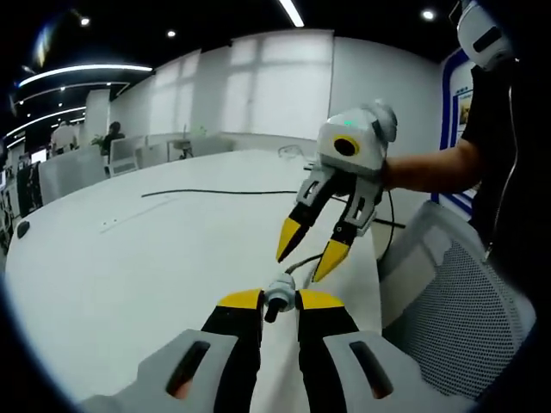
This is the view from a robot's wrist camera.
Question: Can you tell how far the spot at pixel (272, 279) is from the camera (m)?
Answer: 0.28

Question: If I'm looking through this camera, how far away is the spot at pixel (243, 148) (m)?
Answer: 2.70

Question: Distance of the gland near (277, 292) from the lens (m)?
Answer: 0.11

